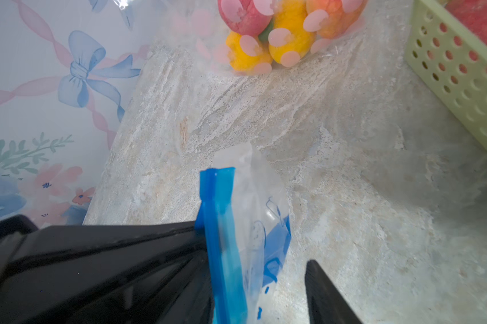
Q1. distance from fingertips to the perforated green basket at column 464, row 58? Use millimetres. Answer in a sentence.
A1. The distance from the fingertips to the perforated green basket at column 464, row 58 is 197 millimetres.

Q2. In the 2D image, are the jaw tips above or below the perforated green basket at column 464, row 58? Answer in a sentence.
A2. In the 2D image, the jaw tips are below the perforated green basket at column 464, row 58.

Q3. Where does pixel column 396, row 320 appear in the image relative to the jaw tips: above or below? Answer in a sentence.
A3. In the image, pixel column 396, row 320 is below the jaw tips.

